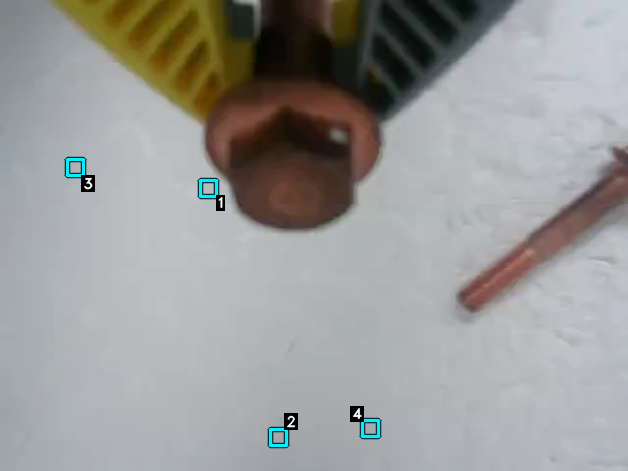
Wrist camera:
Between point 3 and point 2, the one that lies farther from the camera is point 3.
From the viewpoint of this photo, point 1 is 34.8cm away.
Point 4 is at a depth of 28.8cm.
